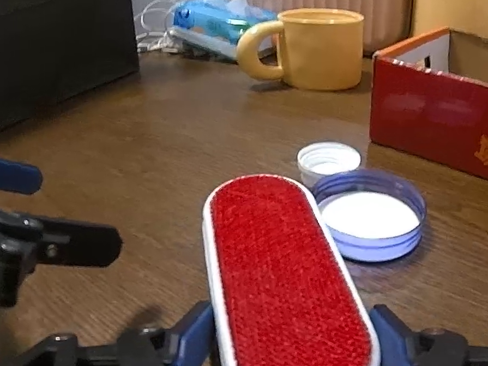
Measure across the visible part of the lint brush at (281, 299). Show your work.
True size ≈ 4.8 cm
Opposite edges: (213, 310), (356, 288)
Size in the image = √((356 - 213)² + (310 - 288)²) = 145 px
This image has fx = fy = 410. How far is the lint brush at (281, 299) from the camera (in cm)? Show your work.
Depth = focal length × true size / size in the image = 410 × 4.8 / 145 = 13.6 cm
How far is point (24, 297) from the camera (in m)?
0.185
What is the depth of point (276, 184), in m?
0.182
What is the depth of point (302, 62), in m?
0.408
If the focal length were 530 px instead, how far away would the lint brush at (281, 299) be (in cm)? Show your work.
Depth = focal length × true size / size in the image = 530 × 4.8 / 145 = 17.5 cm
